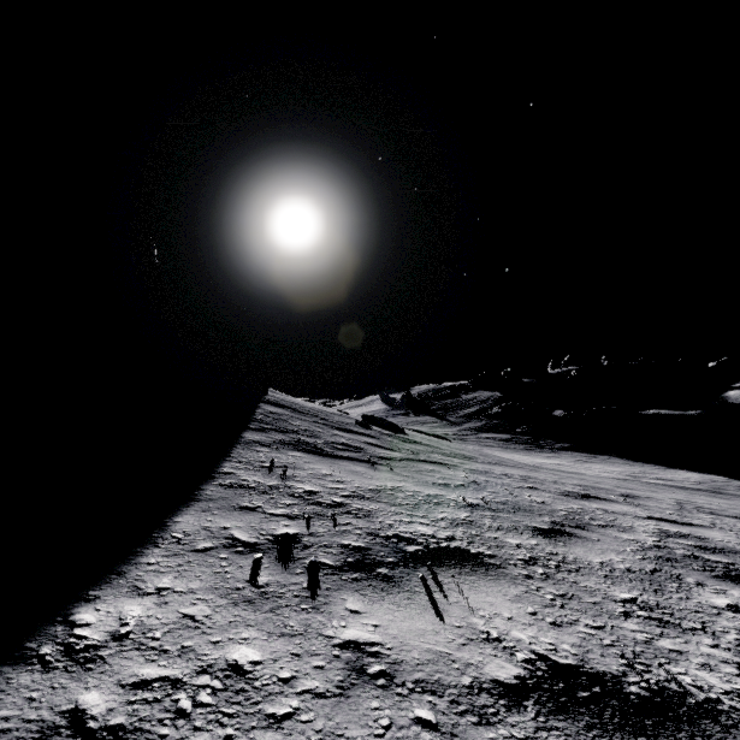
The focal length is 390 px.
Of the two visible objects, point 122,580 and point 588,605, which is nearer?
point 122,580

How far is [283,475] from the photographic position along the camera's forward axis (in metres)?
3.53

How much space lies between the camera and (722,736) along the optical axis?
1.07 metres

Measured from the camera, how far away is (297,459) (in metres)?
4.49

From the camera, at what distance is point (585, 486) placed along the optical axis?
657cm

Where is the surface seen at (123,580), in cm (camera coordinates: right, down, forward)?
(-91, 79, 141)

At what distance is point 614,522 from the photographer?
3.72 metres

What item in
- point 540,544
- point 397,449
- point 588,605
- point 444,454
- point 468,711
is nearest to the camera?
point 468,711

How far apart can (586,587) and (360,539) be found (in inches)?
47.6

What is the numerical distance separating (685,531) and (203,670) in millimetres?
4532

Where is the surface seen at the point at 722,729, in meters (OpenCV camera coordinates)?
(0.99, 1.03, 1.10)

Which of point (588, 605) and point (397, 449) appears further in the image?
point (397, 449)

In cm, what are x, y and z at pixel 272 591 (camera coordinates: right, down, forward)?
(-38, 88, 149)

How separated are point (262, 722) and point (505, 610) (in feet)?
3.67

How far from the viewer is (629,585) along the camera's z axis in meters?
2.13

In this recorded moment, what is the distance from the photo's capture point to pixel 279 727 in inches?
35.2

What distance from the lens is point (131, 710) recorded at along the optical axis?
0.88m

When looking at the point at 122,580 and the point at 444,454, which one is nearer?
the point at 122,580

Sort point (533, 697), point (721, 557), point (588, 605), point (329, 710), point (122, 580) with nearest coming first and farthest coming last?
point (329, 710) → point (533, 697) → point (122, 580) → point (588, 605) → point (721, 557)

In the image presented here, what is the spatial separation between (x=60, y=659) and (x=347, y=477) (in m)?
3.00

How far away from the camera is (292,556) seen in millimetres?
1842

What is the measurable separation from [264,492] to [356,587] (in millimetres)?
1457

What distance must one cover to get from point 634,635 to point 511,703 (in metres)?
0.84
